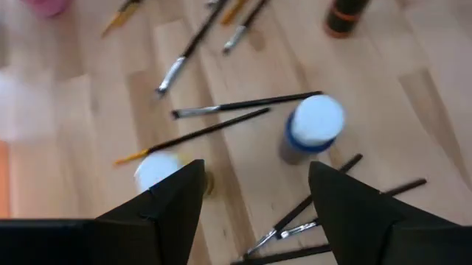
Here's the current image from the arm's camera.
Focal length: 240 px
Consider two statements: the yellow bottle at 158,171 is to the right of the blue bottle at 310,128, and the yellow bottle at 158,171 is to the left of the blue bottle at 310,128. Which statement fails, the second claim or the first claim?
the first claim

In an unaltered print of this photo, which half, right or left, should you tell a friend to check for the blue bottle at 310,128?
right

